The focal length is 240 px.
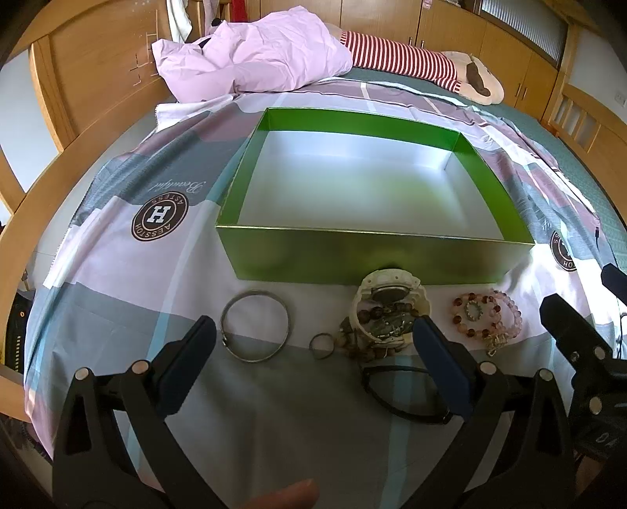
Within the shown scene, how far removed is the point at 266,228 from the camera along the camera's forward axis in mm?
148

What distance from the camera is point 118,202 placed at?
23.2cm

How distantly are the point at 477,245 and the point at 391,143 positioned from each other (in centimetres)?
20.2

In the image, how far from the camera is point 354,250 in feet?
0.538

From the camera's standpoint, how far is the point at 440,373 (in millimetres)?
74

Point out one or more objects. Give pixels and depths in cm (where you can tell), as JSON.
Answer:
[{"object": "pink quilt", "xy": [255, 51], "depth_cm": 42.8}, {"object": "striped plush toy", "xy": [423, 63], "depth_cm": 68.4}, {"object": "small ring", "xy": [321, 345]}, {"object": "black watch", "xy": [408, 394], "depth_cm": 15.1}, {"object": "open green box", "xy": [376, 257], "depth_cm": 17.1}, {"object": "silver bangle", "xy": [255, 330]}]

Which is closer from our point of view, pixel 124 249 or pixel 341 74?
pixel 124 249

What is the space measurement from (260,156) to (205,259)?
130 millimetres

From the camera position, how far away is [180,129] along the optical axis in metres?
0.326

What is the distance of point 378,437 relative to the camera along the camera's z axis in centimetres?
13.2

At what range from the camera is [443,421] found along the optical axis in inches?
5.29

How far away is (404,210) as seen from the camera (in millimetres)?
264

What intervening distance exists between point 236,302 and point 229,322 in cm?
1.9

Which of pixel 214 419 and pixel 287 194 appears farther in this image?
pixel 287 194

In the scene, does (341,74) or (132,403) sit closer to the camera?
(132,403)

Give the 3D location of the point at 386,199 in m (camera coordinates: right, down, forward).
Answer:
(0.087, -0.060, 0.273)

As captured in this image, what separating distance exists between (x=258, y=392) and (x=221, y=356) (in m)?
0.040

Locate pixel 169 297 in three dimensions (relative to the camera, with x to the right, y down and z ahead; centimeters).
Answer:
(-13.1, 4.3, 18.9)
